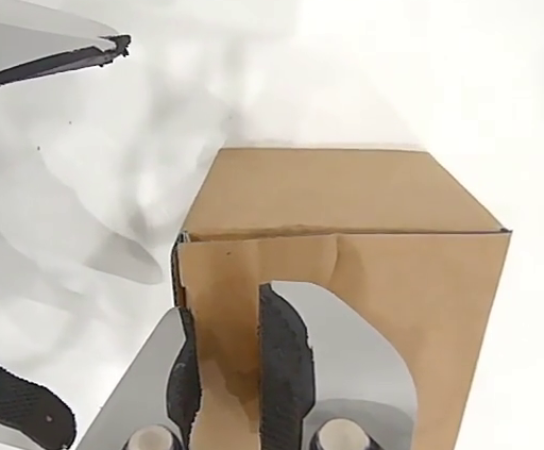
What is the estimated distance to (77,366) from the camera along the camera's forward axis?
9.56 inches

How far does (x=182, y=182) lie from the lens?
208mm

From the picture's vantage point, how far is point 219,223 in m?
0.129

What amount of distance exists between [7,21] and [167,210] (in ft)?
0.398

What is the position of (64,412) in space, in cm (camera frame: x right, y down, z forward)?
(-7.0, 6.1, 16.0)

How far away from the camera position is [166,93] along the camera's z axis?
0.646 ft

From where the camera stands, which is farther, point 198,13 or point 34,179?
point 34,179

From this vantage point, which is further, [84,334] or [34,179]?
[84,334]

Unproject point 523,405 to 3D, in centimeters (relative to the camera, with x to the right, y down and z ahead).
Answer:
(12.8, 9.2, 24.3)

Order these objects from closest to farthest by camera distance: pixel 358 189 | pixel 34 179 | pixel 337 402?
pixel 337 402 → pixel 358 189 → pixel 34 179

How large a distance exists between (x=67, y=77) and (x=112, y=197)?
46 millimetres

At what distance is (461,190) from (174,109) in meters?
0.107

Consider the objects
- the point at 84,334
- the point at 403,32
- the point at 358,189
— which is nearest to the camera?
the point at 358,189

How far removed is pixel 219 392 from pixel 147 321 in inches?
4.31

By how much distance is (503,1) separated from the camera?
0.181 metres

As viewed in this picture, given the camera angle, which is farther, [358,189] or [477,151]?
[477,151]

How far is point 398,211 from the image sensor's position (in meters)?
0.140

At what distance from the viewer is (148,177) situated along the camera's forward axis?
20.8 centimetres

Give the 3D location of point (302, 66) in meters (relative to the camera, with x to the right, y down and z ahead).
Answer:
(0.010, -0.055, 0.192)

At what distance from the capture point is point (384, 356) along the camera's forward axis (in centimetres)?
9.5

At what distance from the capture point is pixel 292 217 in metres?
0.134

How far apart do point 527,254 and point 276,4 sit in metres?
0.140
